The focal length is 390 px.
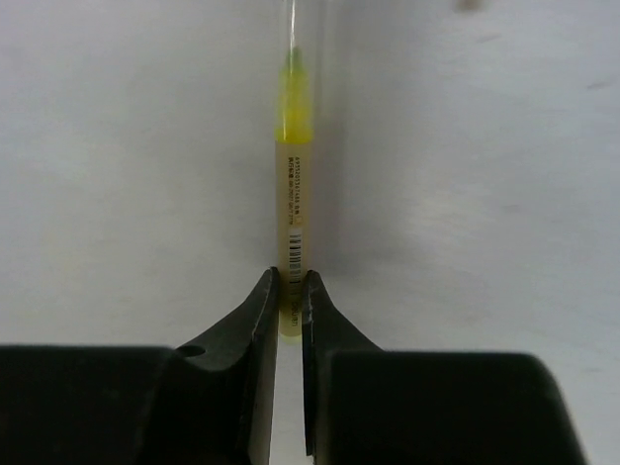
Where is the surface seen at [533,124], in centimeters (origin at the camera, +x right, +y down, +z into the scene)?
(6.8, -3.3, 11.7)

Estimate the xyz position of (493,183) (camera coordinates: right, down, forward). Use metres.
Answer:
(0.061, -0.016, 0.128)

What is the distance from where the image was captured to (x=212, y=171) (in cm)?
14.3

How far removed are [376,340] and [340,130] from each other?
93 millimetres

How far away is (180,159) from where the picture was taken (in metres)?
0.14

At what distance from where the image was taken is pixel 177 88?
0.427 feet

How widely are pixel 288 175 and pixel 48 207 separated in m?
0.12

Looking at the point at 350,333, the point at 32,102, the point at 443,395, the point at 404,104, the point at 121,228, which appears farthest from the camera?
the point at 121,228

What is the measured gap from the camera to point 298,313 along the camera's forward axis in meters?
0.14

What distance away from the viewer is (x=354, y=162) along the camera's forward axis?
0.435 ft

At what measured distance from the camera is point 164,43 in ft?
0.41

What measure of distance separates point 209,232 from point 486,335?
0.12 meters

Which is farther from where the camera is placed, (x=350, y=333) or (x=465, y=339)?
(x=465, y=339)

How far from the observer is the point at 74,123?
0.468 feet

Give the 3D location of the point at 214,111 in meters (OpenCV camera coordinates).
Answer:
(-0.033, -0.041, 0.132)

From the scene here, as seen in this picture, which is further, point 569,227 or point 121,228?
point 121,228

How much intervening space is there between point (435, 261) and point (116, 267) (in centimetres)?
13.9

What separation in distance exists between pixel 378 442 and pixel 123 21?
140 mm

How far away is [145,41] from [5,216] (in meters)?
0.11

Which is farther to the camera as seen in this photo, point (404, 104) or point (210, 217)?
point (210, 217)

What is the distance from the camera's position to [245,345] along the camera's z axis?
80 millimetres

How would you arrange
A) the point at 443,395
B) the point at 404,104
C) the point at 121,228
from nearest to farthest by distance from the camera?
the point at 443,395 < the point at 404,104 < the point at 121,228

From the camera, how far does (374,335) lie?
16.8cm
